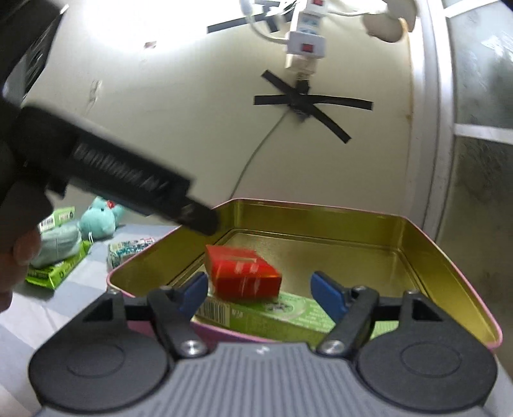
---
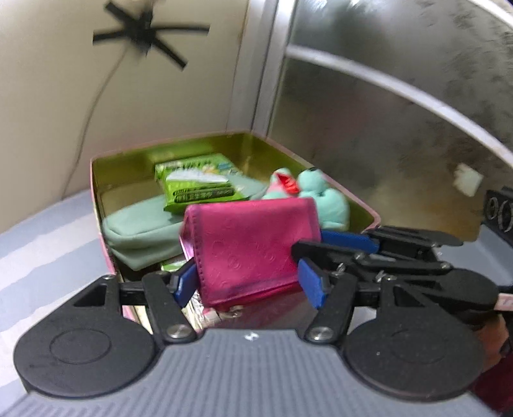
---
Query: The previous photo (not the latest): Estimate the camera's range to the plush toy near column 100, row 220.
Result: Roughly 0.331 meters.
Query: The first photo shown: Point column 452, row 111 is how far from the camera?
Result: Roughly 0.359 meters.
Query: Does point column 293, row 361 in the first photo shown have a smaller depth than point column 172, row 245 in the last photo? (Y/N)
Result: Y.
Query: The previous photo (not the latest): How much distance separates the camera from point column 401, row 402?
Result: Roughly 0.033 meters.
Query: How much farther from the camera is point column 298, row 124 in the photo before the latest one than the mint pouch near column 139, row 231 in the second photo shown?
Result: 0.225 meters.
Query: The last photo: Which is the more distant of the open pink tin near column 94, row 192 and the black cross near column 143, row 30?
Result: The black cross.
